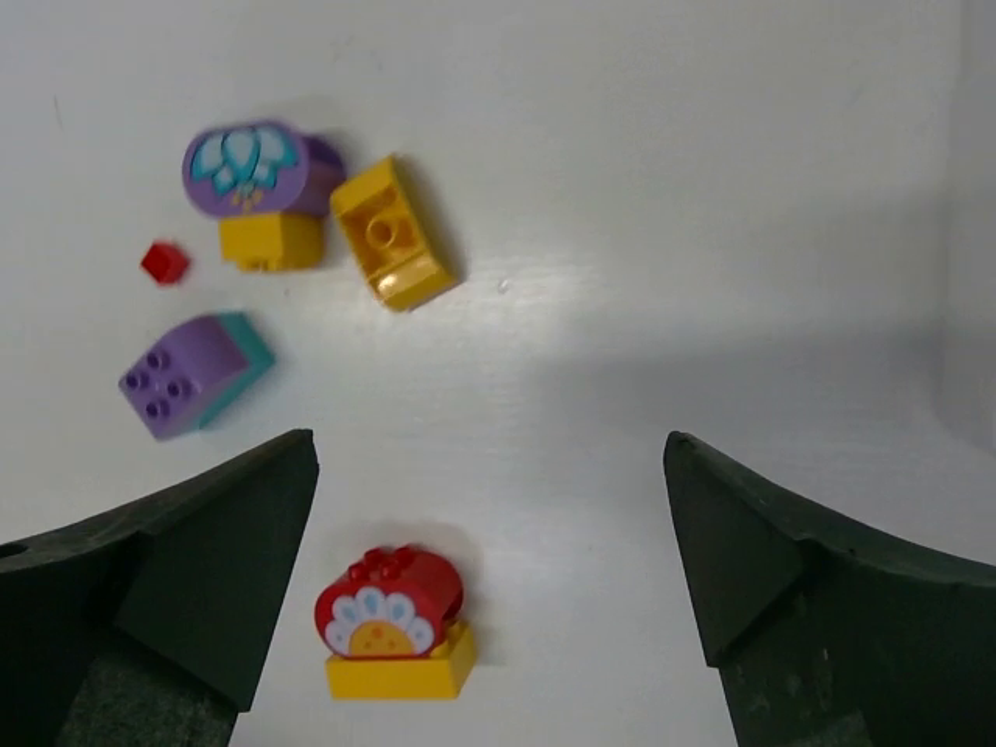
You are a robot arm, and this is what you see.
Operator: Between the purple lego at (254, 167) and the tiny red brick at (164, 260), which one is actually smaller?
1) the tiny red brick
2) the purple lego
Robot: 1) the tiny red brick
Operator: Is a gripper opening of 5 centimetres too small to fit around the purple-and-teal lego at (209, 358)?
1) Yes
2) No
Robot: 1) Yes
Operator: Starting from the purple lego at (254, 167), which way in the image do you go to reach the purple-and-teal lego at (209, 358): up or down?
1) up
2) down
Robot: 2) down
